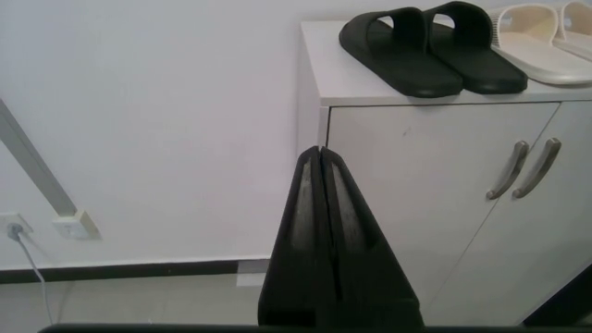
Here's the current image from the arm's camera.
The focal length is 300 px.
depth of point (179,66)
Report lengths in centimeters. 48.7 cm, roughly.
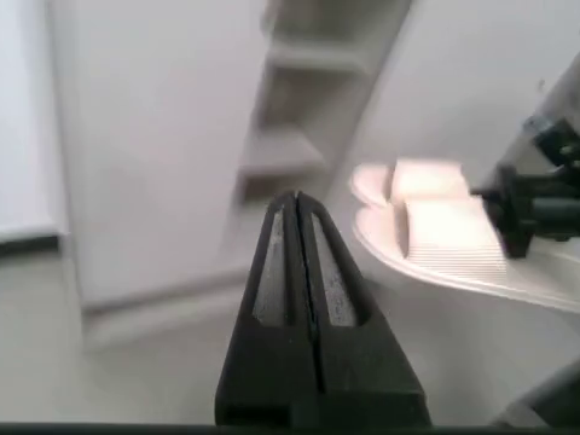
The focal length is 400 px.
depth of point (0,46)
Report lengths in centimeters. 49.4 cm, roughly.
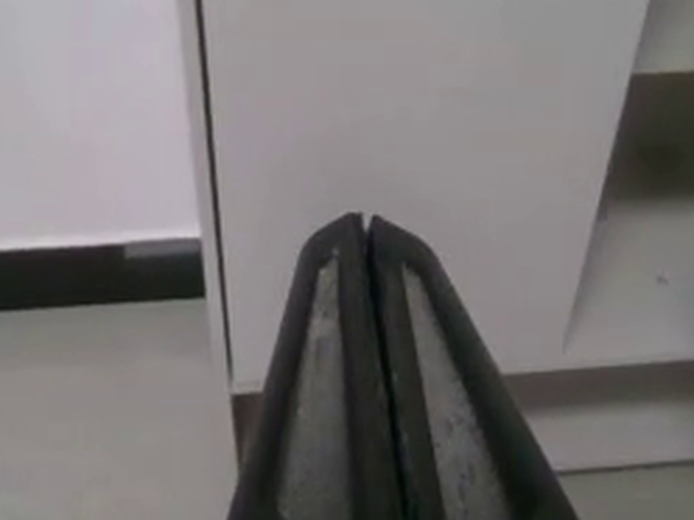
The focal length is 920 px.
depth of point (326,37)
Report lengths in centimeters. 44.4 cm, roughly.
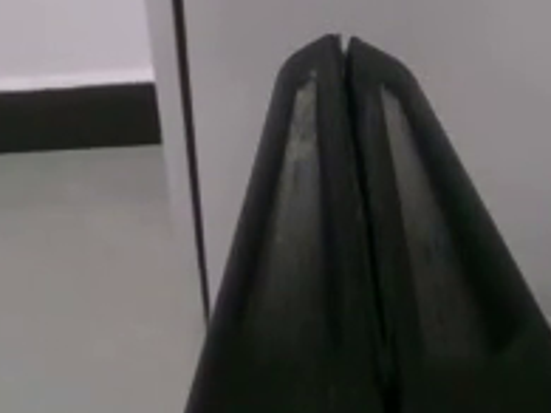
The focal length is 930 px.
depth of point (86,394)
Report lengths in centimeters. 58.1 cm, roughly.
